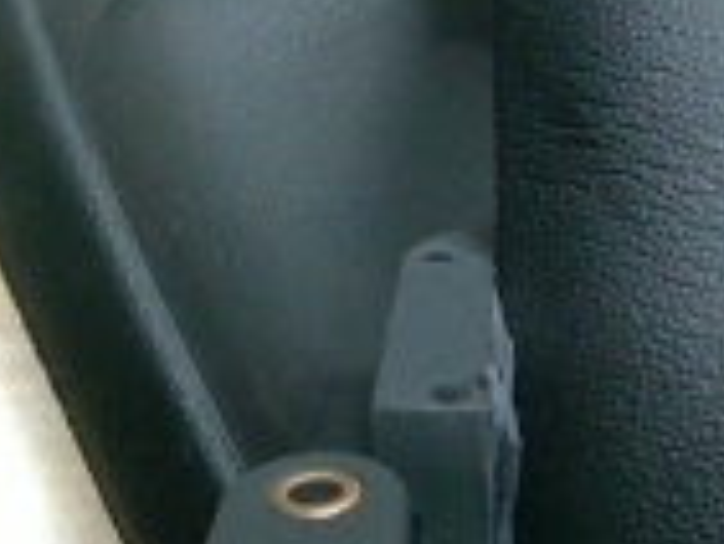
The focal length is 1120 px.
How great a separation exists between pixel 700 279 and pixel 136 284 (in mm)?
44

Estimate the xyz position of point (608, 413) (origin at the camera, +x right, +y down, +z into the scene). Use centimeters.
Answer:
(1.8, 1.0, 7.7)

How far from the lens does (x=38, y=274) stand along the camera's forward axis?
0.320 feet

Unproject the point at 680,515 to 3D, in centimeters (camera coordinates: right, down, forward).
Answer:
(2.2, 1.7, 7.5)

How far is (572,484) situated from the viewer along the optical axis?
0.255ft

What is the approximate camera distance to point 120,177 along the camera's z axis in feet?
0.324

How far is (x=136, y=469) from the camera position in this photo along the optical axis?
92 mm

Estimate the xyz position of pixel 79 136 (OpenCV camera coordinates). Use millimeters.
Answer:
(-23, -11, 97)

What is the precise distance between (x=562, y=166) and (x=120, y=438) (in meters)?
0.042

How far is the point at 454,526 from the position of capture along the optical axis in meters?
0.073

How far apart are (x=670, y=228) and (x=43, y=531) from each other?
0.123m

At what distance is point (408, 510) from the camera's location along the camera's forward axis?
69mm

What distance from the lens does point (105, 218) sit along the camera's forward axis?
0.307ft

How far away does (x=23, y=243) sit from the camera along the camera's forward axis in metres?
0.099

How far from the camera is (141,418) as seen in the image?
0.091 meters
